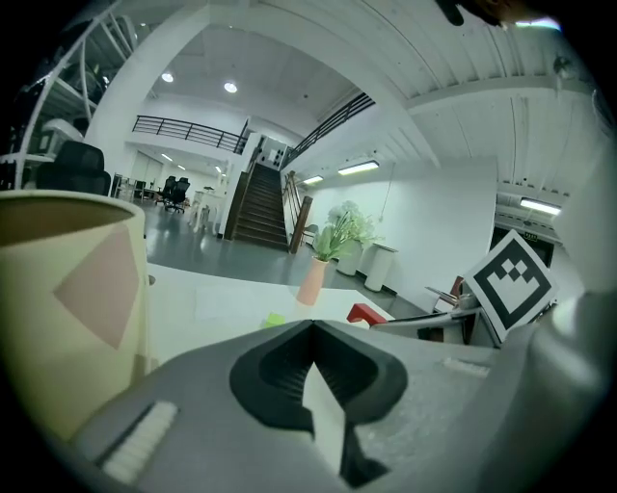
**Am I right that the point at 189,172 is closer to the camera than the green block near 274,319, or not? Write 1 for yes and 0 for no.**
0

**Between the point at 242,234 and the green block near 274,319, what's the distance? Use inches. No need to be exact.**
roughly 110 in

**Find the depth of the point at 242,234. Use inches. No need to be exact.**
roughly 106 in

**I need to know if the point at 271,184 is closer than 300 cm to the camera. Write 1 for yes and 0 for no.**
0

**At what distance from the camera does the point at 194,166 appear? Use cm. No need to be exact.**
roughly 437 cm

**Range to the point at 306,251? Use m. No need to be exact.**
roughly 3.69 m

